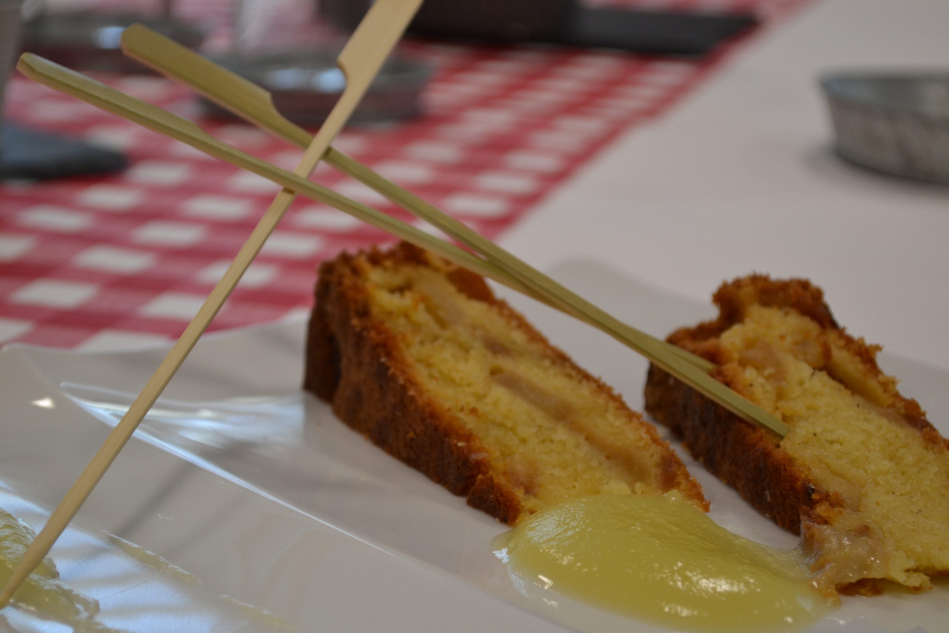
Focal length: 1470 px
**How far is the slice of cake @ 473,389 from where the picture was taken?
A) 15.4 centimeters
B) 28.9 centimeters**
B)

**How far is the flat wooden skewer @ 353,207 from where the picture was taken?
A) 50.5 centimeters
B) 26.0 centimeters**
B)

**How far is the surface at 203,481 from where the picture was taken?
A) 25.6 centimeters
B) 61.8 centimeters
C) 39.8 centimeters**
A)

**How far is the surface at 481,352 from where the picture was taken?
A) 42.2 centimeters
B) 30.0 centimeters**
B)

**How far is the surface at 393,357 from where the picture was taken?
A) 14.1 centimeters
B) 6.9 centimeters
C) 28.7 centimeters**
C)

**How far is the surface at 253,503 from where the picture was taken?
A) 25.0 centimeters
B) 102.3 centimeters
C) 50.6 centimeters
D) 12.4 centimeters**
A)

